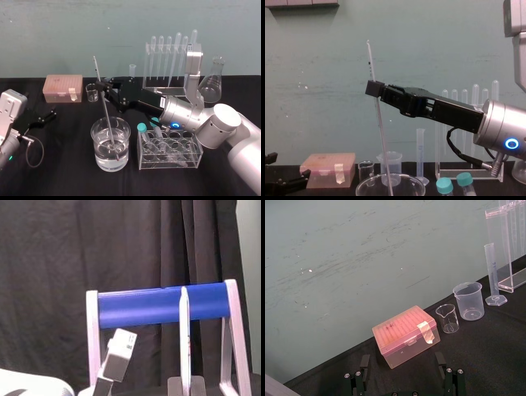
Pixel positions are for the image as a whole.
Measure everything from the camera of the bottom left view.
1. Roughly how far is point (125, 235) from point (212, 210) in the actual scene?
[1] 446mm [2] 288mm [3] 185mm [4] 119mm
[1] 446mm
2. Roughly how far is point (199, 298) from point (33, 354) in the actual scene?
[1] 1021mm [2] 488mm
[1] 1021mm
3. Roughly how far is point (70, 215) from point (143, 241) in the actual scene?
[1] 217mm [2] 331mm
[2] 331mm
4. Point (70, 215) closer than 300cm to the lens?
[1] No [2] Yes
[2] Yes
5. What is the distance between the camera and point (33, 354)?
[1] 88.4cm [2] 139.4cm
[2] 139.4cm
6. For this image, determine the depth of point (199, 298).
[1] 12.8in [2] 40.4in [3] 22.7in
[3] 22.7in
